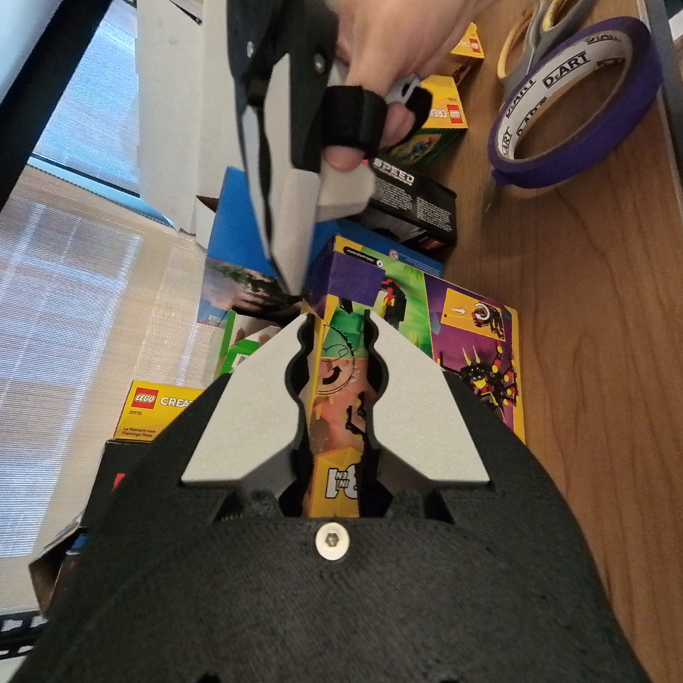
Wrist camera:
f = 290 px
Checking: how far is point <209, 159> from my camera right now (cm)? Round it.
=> 45
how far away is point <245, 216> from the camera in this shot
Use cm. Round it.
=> 21
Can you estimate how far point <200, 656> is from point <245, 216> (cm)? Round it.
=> 23
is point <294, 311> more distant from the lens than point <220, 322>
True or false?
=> False
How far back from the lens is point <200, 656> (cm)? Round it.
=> 4
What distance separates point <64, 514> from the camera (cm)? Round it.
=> 46
